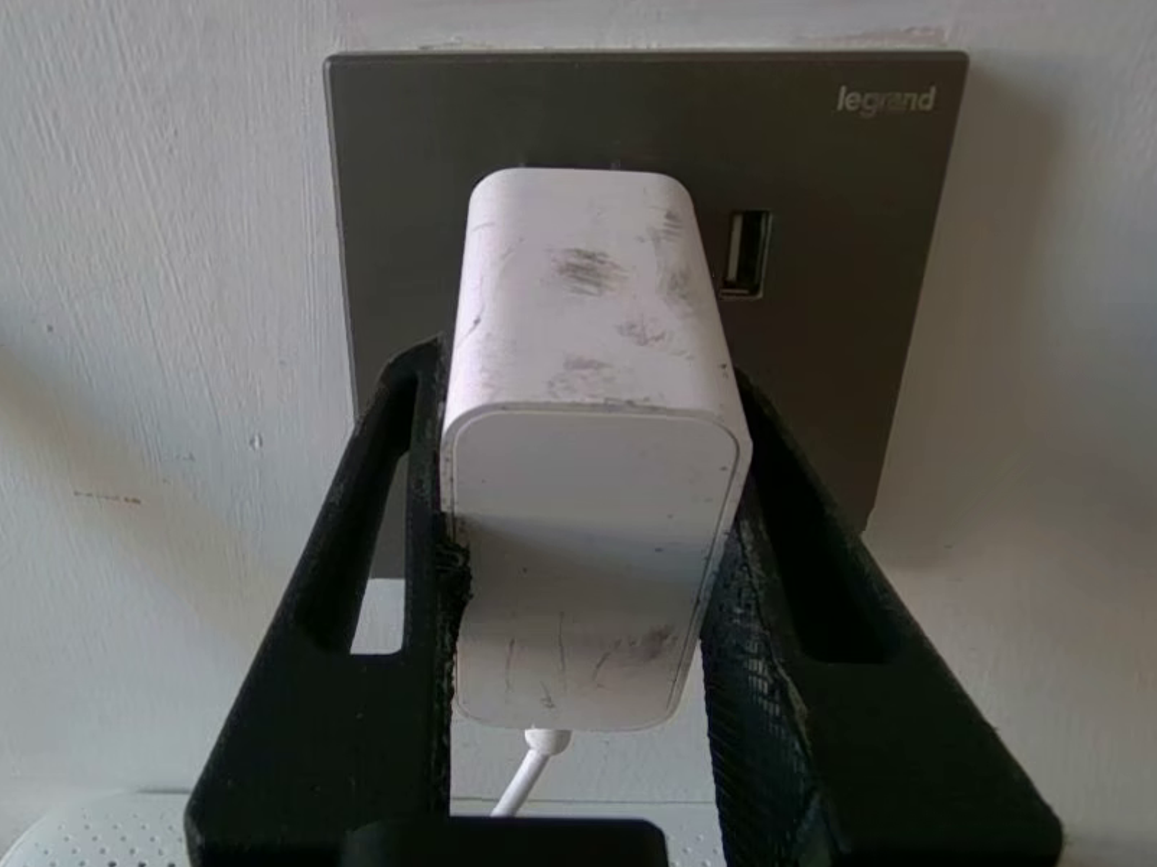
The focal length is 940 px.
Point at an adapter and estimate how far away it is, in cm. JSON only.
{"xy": [589, 462], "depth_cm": 8.9}
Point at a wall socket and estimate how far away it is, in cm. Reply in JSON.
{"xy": [827, 173], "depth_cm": 12.7}
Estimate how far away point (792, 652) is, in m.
0.077
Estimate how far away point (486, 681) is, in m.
0.109
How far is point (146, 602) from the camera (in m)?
0.179
